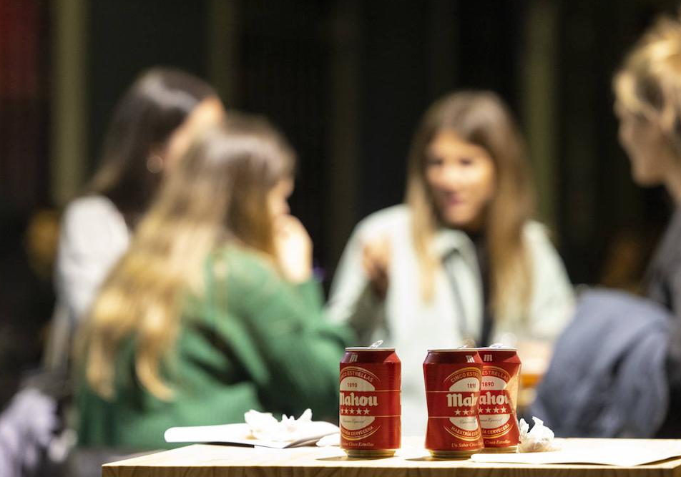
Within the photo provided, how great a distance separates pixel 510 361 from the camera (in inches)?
159

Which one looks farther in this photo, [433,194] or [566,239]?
[566,239]

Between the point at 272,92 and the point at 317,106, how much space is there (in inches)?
26.8

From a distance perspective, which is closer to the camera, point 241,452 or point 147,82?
point 241,452

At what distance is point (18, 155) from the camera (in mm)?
15072

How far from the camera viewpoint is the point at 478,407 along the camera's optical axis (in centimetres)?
398

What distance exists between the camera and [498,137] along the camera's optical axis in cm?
895

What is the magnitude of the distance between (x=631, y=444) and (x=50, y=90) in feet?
36.9

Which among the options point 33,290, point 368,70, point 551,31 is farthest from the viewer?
point 551,31

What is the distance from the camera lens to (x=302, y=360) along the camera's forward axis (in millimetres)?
6492

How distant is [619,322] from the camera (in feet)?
21.1

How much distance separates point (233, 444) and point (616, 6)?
1912 centimetres

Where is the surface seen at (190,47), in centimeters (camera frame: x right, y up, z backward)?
(-90, 115, -1615)

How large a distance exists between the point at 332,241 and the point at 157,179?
390 inches

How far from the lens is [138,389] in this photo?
6617 millimetres

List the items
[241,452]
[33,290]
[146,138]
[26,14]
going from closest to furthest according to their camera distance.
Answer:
1. [241,452]
2. [146,138]
3. [33,290]
4. [26,14]

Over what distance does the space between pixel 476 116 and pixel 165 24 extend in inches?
281

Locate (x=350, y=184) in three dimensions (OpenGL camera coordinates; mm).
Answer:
(67, 371, -18611)

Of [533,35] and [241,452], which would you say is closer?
[241,452]

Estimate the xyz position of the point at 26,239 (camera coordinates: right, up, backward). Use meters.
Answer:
(-1.38, -0.01, -11.83)

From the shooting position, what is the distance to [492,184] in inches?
354

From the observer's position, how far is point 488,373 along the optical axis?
4.00 meters

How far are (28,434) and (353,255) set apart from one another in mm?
2177
